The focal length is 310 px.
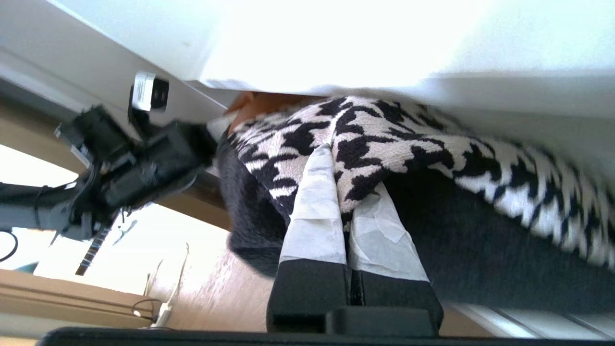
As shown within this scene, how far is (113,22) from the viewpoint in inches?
17.97

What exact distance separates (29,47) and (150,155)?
0.783 feet

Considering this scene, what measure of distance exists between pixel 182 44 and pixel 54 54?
17.6 centimetres

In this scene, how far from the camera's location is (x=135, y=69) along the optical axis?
0.502 meters

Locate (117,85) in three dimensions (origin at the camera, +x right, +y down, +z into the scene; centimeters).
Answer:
(-30.4, -13.9, 48.7)

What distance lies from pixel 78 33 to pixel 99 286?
1363mm

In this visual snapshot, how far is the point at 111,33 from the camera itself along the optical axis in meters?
0.466

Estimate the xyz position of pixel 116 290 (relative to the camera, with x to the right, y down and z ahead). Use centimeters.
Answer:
(-91.5, 55.7, 145.8)

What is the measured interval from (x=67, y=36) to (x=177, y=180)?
0.264m

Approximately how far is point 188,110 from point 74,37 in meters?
0.183

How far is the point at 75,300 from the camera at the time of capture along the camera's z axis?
1.332 meters

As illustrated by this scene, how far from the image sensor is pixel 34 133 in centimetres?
53.8

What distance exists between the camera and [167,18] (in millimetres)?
479

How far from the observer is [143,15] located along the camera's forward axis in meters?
0.462

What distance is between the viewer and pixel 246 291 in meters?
1.045

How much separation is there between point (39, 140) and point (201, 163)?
0.353 m

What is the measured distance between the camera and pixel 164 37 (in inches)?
19.16

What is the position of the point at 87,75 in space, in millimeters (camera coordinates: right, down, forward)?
(-337, -148, 466)
